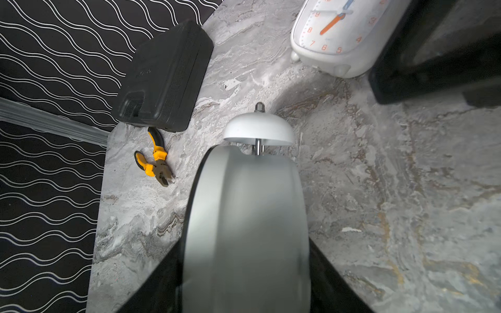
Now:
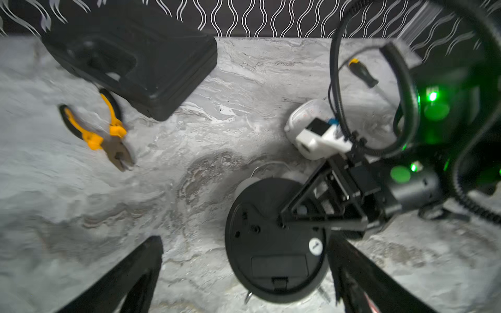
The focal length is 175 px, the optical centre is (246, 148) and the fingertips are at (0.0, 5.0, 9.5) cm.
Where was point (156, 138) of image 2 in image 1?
[184, 147]
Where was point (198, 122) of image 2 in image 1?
[210, 113]
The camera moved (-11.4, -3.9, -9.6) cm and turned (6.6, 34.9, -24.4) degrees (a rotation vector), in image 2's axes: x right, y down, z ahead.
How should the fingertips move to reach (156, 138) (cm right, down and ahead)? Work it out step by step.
Same point in image 1: (184, 147)
Lens distortion: small
Without the rotation = (184, 147) rotated by (-6.6, -34.9, 24.4) degrees = (14, 100)
Parallax in x = 14 − 156 = -142 px
Pixels from centre = 14 − 246 = -232 px
Depth = (focal length × move right − pixels from centre × move ahead) / parallax = (175 × (-11.4) − (-232) × (-9.6)) / (-142) = (-1995 − 2227.2) / (-142) = -4222.2 / (-142) = 29.7 cm
Right of the camera = (x − centre x) × depth / focal length = (156 − 246) × 29.7 / 175 = -15.3 cm
Down from the camera = (y − centre y) × depth / focal length = (138 − 148) × 29.7 / 175 = -1.7 cm
Offset = (right, down, depth) − fingertips = (-15.3, -1.7, 29.7) − (0.0, 5.0, 9.5) = (-15.3, -6.7, 20.2) cm
Between the fingers? no
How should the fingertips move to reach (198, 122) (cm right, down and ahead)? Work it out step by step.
Same point in image 1: (210, 113)
Lens distortion: small
Without the rotation = (210, 113) rotated by (-6.6, -34.9, 24.4) degrees = (93, 81)
Parallax in x = 93 − 198 = -105 px
Pixels from centre = 93 − 246 = -153 px
Depth = (focal length × move right − pixels from centre × move ahead) / parallax = (175 × (-11.4) − (-153) × (-9.6)) / (-105) = (-1995 − 1468.8) / (-105) = -3463.8 / (-105) = 33.0 cm
Right of the camera ≈ -9.0 cm
Down from the camera ≈ -4.5 cm
Offset = (right, down, depth) − fingertips = (-9.0, -4.5, 33.0) − (0.0, 5.0, 9.5) = (-9.0, -9.5, 23.5) cm
Between the fingers? no
